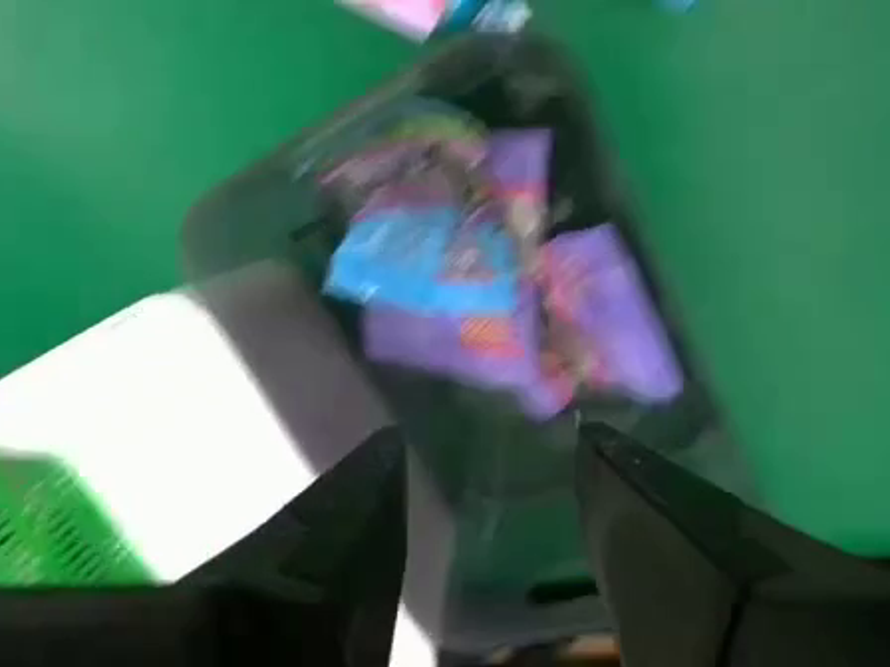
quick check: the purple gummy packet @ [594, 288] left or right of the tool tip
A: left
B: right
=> B: right
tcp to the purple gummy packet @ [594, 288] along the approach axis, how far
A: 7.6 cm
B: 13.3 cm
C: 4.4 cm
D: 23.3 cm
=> B: 13.3 cm
